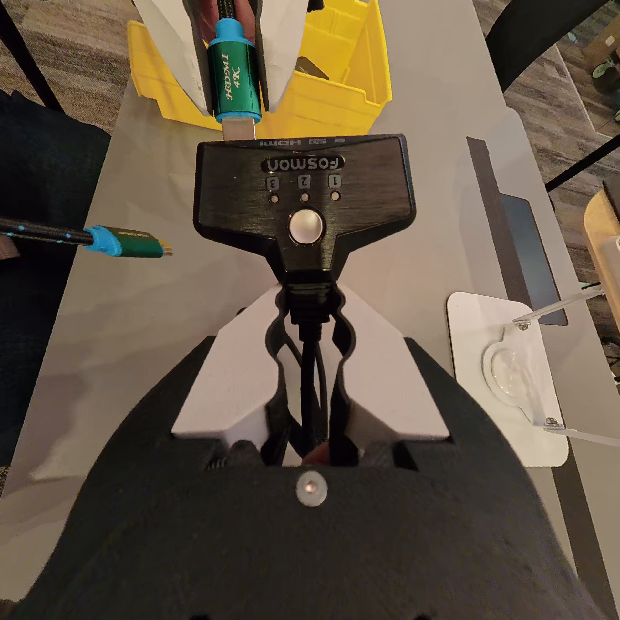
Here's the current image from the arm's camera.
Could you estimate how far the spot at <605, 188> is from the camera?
24.8 cm
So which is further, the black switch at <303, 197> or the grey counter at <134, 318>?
The grey counter
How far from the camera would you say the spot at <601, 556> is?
32.0 cm
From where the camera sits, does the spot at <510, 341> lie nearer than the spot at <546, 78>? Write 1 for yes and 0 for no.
1
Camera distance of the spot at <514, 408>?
34.7 cm
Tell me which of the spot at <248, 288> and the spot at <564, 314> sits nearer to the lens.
The spot at <248, 288>
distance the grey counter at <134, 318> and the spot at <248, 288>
11.8 cm
